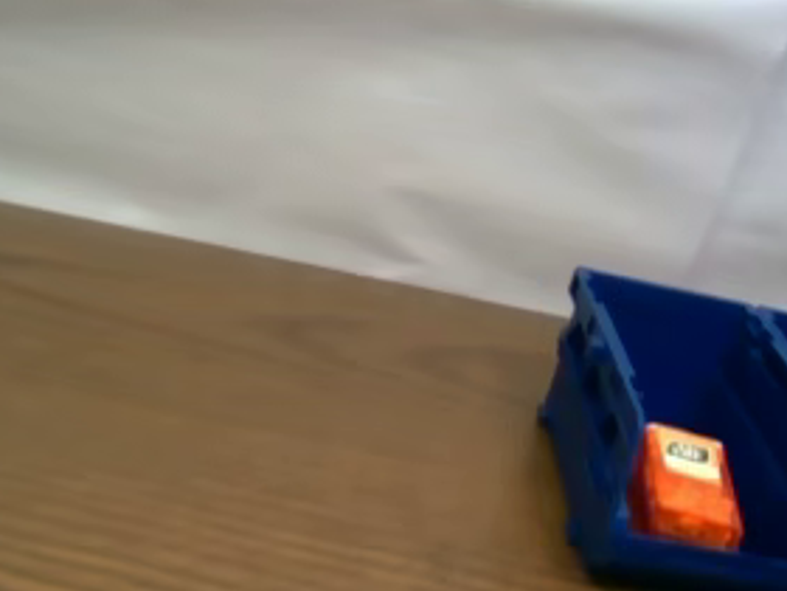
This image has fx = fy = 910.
the orange candy est. width	42 mm
distance camera to the orange candy	376 mm
